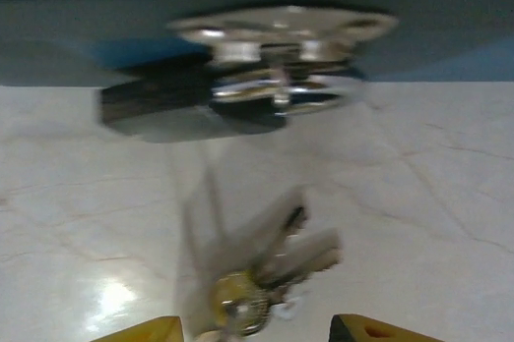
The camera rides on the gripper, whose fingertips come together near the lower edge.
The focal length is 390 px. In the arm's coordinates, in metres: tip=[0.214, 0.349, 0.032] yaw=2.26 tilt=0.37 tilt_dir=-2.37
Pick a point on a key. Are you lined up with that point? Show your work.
Key: at (313, 263)
Spot straight below the gripper: (258, 310)
Error right in the picture ≈ 0.016 m
Error up in the picture ≈ 0.013 m
Picture right, in the arm's axes = (cos(yaw), sin(yaw)) = (cos(2.26), sin(2.26)) = (-0.636, 0.772)
Picture up, in the arm's axes = (-sin(yaw), cos(yaw)) = (-0.772, -0.636)
Move = error right · picture right + error up · picture up = 0.016 · (-0.636, 0.772) + 0.013 · (-0.772, -0.636) = (-0.020, 0.004) m
Target = tip + move = (0.214, 0.349) + (-0.020, 0.004) = (0.194, 0.353) m
Distance to move = √((-0.020)² + 0.004²) = 0.02040 m
Lined up (within 0.02 m)? 0.02040 ≥ 0.02, so no
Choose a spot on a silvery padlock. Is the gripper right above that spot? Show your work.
Silvery padlock: at (280, 87)
Spot straight below the gripper: (258, 310)
Error right in the picture ≈ 0.005 m
Error up in the picture ≈ 0.054 m
Picture right, in the arm's axes = (cos(yaw), sin(yaw)) = (cos(2.26), sin(2.26)) = (-0.636, 0.772)
Picture up, in the arm's axes = (-sin(yaw), cos(yaw)) = (-0.772, -0.636)
Move = error right · picture right + error up · picture up = 0.005 · (-0.636, 0.772) + 0.054 · (-0.772, -0.636) = (-0.045, -0.030) m
Target = tip + move = (0.214, 0.349) + (-0.045, -0.030) = (0.169, 0.319) m
Distance to move = √((-0.045)² + (-0.030)²) = 0.054 m
Lined up (within 0.02 m)? 0.054 ≥ 0.02, so no
